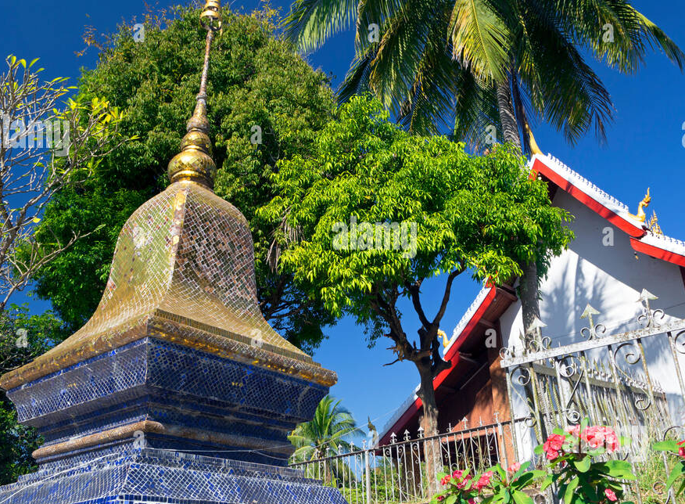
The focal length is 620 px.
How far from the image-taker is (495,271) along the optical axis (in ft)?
29.5

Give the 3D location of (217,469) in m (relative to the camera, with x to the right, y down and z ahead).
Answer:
(-0.43, 0.76, 2.16)

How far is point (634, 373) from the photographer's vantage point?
10186mm

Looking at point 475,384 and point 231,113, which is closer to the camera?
point 231,113

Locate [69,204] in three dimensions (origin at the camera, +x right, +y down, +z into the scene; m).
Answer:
(-4.20, -0.72, 9.81)

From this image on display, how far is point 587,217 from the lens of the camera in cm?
1326

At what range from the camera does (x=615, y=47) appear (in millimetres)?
11004

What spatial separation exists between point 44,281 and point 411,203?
20.2 feet

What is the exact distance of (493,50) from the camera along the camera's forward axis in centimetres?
978

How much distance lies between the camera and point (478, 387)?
13.1 metres

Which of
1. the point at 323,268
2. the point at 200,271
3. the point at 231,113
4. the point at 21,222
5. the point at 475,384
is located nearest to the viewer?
the point at 200,271

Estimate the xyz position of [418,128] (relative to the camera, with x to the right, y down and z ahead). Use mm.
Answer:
(1507, -2409, 12156)

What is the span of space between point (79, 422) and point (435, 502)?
2070 millimetres

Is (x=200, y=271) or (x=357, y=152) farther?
(x=357, y=152)

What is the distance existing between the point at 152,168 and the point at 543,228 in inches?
257

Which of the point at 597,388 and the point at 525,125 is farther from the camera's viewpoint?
the point at 525,125

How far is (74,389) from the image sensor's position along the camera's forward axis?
241 cm

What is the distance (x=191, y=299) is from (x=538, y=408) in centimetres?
238

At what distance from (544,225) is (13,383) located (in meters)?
8.51

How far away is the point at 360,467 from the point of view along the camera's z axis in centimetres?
795

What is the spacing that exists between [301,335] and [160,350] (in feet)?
29.9

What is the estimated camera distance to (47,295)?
34.7ft

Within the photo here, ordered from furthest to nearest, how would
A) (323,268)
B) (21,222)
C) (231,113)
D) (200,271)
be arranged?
(231,113), (323,268), (21,222), (200,271)
